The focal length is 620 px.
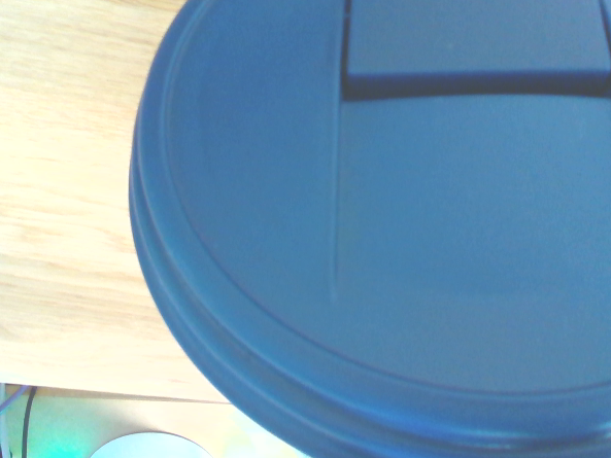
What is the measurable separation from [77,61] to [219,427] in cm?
41.8

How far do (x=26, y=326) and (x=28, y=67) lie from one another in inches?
6.53

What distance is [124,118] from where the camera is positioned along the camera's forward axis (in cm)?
34.4

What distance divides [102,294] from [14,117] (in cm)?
11.7

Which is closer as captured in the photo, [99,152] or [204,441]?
[99,152]

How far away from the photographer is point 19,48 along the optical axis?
12.84 inches

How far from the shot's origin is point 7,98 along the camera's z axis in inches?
13.26

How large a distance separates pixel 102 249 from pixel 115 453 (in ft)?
1.109

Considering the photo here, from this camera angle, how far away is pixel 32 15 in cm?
32.0

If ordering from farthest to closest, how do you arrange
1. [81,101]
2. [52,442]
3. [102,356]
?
[52,442] → [102,356] → [81,101]

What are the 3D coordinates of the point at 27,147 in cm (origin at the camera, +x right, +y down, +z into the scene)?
(-15.4, -4.5, 34.9)

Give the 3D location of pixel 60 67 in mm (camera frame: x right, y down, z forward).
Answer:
(-129, -85, 331)

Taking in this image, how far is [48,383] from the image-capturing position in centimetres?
42.1

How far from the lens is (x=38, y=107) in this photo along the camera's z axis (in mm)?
340

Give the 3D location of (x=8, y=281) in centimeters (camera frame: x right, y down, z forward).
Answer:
(-18.1, 3.2, 38.6)

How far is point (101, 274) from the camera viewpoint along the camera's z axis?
0.385 metres

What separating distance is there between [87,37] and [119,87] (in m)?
0.029

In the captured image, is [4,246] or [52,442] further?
[52,442]

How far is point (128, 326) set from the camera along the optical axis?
1.319ft

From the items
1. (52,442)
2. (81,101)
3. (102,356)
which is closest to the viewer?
(81,101)

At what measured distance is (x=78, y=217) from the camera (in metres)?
0.369

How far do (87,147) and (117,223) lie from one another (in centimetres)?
4.8
